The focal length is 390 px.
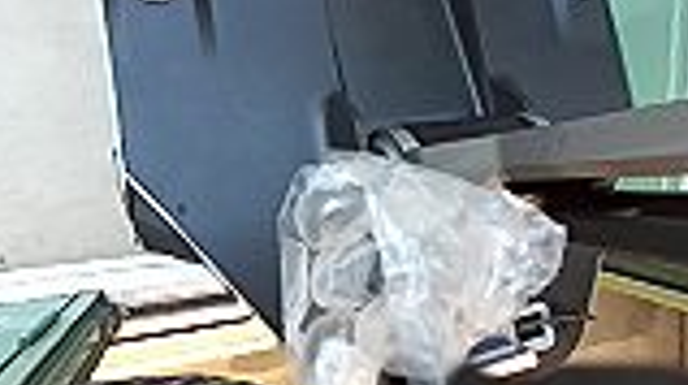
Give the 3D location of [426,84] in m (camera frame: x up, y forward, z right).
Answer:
(0.138, 0.501, 0.104)

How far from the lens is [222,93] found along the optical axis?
398mm

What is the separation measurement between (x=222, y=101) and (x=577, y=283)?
0.484m

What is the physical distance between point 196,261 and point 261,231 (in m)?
0.069

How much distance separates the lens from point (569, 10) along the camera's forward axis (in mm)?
549

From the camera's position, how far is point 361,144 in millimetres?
421

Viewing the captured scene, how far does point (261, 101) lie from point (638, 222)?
33.0 cm

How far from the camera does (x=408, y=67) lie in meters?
0.497

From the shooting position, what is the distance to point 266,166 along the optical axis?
15.75 inches

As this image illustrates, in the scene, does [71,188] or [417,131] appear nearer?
[417,131]

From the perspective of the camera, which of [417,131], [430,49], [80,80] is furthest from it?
[80,80]

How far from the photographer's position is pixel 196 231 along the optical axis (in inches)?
14.77

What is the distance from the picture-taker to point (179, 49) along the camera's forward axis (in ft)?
1.284

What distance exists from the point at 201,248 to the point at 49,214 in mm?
398

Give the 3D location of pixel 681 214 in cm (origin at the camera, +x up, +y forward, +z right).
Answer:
(-1.2, 22.3, 18.9)

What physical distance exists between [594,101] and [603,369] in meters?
0.588

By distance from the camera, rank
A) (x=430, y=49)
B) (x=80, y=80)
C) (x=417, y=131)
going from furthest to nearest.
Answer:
(x=80, y=80) → (x=430, y=49) → (x=417, y=131)

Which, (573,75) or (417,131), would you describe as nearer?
(417,131)

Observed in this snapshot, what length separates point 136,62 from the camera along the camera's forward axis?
378 mm

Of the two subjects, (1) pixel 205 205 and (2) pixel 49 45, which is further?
(2) pixel 49 45

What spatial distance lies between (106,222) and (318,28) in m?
0.476

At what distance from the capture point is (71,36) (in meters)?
0.619

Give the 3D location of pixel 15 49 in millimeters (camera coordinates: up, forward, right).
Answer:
(218, 590, -502)
